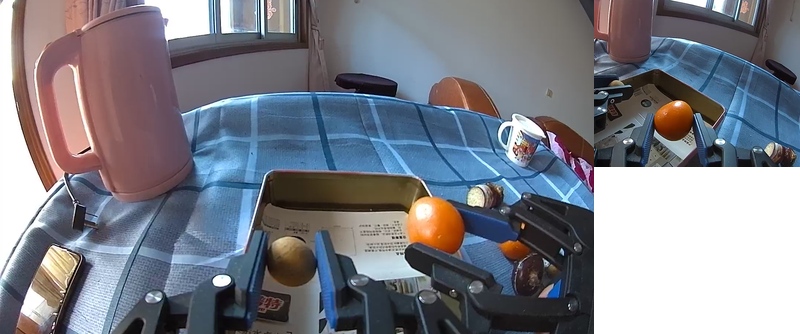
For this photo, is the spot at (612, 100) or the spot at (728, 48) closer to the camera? The spot at (612, 100)
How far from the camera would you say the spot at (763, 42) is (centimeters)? About 201.8 centimetres
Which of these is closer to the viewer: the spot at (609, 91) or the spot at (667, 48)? The spot at (609, 91)
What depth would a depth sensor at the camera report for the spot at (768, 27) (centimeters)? About 200.9 centimetres
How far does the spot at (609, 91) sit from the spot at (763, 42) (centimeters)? About 241.9 centimetres
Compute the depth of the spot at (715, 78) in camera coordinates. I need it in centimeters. About 33.5 centimetres
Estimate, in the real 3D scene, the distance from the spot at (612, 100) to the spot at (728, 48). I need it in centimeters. About 179.9 centimetres
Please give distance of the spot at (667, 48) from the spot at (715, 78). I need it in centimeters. About 19.0 centimetres
